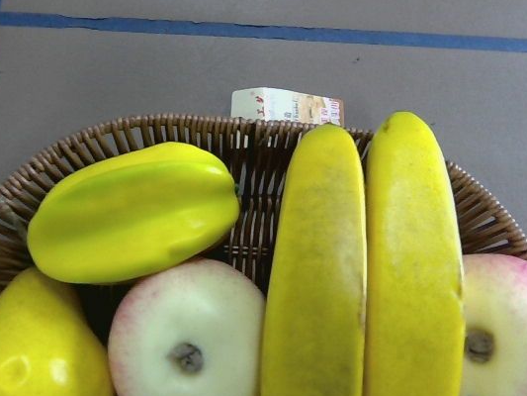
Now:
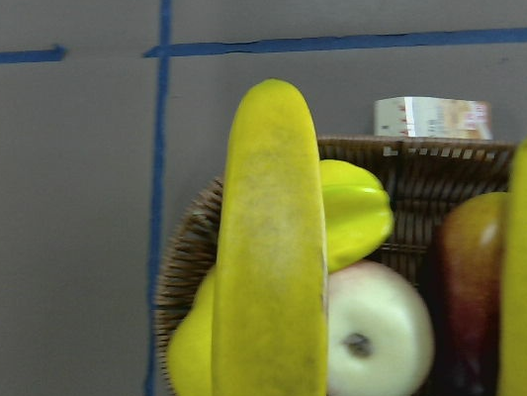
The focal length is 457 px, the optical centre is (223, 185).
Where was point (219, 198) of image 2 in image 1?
[33, 182]
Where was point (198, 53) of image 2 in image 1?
[32, 25]
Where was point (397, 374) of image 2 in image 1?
[234, 394]
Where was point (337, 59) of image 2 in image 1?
[192, 45]
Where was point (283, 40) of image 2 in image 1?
[133, 19]
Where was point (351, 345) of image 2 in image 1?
[178, 358]
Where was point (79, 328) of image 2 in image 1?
out of view
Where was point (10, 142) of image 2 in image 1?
out of view
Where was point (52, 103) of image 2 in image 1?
out of view
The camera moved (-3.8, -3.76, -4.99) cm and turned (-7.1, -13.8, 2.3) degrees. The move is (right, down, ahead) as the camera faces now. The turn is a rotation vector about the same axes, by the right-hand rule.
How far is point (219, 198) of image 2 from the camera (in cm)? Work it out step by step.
In image 1: (33, 182)
Lens distortion: small
Corrected for the turn = (33, 182) rotated by (7.1, 13.8, -2.3) degrees = (151, 132)
Parallax in x = 151 - 219 = -68 px
Pixels from centre = 151 - 223 = -72 px
Depth = (focal length × move right - pixels from centre × move ahead) / parallax = (457 × (-3.8) - (-72) × (-4.99)) / (-68) = (-1736.6 - 359.28) / (-68) = -2095.88 / (-68) = 30.8 cm
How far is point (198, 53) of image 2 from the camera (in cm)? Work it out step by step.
In image 1: (32, 25)
Lens distortion: small
Corrected for the turn = (32, 25) rotated by (7.1, 13.8, -2.3) degrees = (138, -22)
Parallax in y = -22 - 53 = -75 px
Pixels from centre = -22 - 185 = -207 px
Depth = (focal length × move down - pixels from centre × move ahead) / parallax = (457 × (-3.76) - (-207) × (-4.99)) / (-75) = (-1718.32 - 1032.93) / (-75) = -2751.25 / (-75) = 36.7 cm
